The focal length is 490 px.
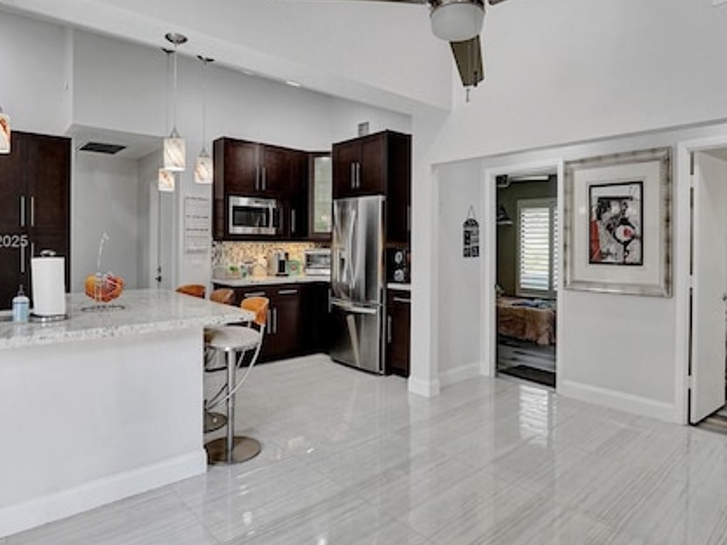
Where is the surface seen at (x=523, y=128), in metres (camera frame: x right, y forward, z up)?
(1.21, 3.63, 1.10)

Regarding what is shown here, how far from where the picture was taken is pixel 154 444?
294 centimetres

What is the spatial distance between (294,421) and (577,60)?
341 cm

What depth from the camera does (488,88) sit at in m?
3.85

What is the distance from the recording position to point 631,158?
4072 mm

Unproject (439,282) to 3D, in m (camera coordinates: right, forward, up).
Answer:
(0.74, 4.74, -0.08)

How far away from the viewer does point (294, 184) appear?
246 inches

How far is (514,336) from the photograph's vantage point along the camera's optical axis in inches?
265

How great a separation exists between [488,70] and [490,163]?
1.42m

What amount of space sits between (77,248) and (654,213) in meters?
6.33

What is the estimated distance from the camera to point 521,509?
8.95ft

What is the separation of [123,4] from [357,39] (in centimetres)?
161

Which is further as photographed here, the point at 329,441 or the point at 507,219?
the point at 507,219

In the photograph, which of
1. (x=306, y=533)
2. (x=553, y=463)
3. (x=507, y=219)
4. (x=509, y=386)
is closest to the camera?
(x=306, y=533)

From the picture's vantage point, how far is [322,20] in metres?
3.24

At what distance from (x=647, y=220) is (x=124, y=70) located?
529 cm

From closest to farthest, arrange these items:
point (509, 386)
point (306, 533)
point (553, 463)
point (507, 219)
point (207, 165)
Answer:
point (306, 533)
point (553, 463)
point (207, 165)
point (509, 386)
point (507, 219)

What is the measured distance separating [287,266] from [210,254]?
1104mm

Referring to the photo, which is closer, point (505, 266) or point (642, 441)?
point (642, 441)

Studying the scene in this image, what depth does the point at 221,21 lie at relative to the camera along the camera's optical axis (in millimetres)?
2780

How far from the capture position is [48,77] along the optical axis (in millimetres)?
4980

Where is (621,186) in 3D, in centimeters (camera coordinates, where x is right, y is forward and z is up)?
(222, 416, 76)
